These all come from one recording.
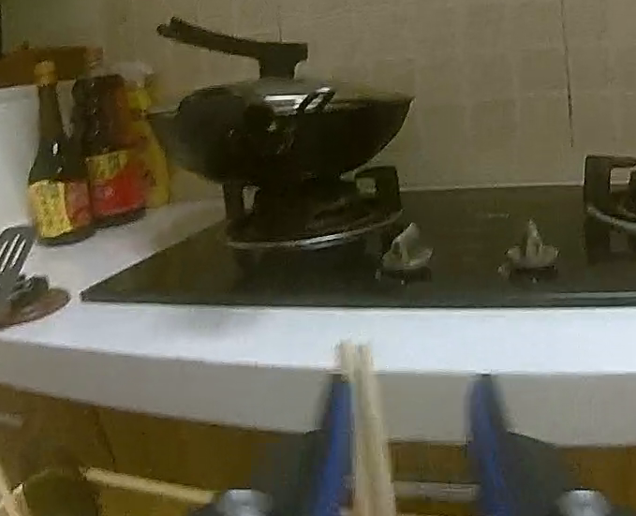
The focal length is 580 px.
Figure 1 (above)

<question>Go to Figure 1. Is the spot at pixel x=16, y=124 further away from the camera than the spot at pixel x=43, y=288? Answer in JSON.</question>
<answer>{"answer": true}</answer>
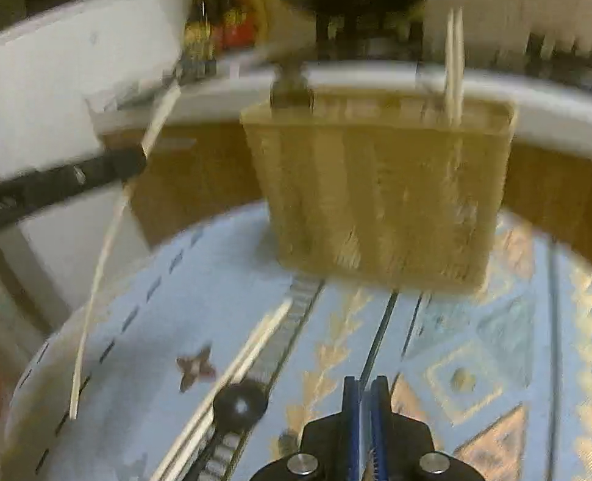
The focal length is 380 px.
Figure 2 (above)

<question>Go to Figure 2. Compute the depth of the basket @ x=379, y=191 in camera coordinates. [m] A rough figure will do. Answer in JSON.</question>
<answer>{"answer_m": 0.25}</answer>
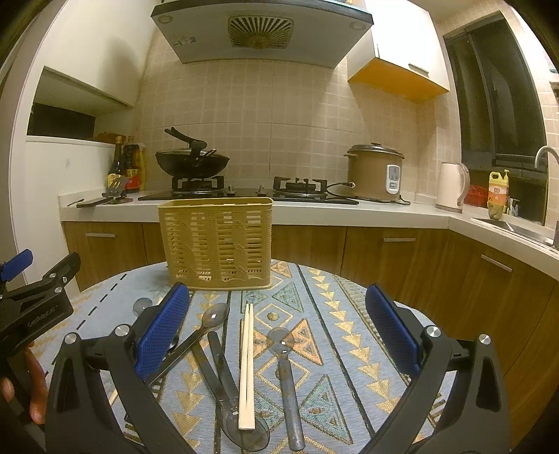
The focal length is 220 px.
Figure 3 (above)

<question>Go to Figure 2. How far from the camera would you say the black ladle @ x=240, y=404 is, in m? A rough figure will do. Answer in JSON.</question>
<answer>{"answer_m": 0.23}</answer>
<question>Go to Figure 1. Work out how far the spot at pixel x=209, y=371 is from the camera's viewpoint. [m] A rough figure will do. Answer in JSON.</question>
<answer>{"answer_m": 0.38}</answer>
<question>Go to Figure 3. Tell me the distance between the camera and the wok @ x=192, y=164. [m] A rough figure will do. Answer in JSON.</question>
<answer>{"answer_m": 0.70}</answer>
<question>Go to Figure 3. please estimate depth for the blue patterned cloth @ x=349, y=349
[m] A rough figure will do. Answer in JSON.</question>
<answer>{"answer_m": 0.22}</answer>
